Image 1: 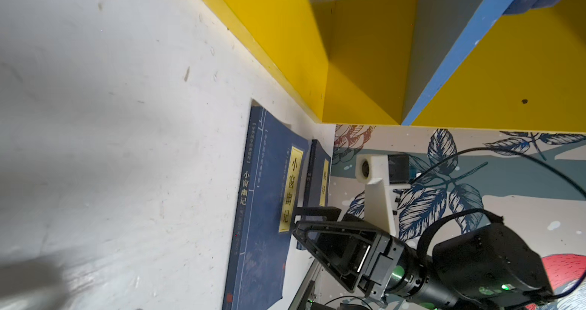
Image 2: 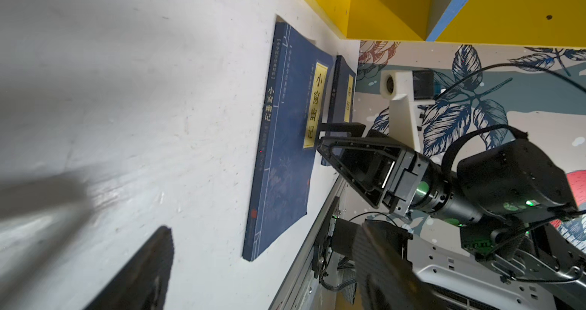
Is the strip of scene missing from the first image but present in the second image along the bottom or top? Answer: Bottom.
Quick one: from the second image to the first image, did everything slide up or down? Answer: Down.
